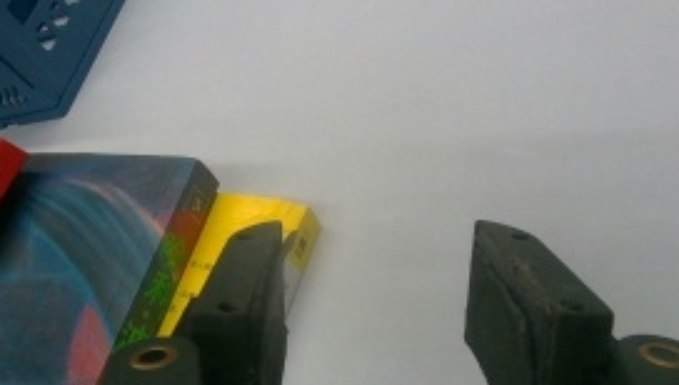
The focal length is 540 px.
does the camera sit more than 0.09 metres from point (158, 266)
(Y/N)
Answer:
Y
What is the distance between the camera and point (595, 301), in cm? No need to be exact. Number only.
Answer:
7
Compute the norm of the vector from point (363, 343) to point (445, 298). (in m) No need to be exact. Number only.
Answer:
0.03
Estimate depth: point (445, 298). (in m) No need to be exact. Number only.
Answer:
0.17
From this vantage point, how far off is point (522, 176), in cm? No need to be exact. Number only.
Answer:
18
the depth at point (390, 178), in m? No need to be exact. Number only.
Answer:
0.20
